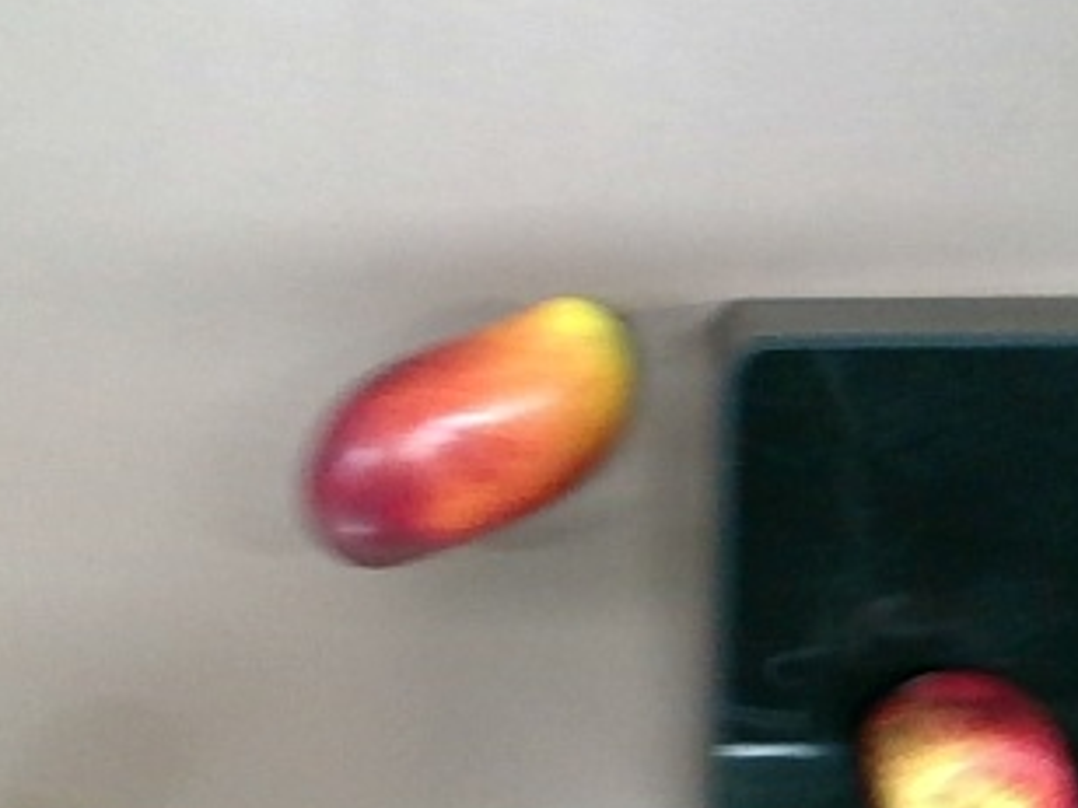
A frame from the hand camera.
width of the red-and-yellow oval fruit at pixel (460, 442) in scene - 61 mm
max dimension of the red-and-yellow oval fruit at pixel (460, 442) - 114 mm
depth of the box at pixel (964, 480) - 490 mm
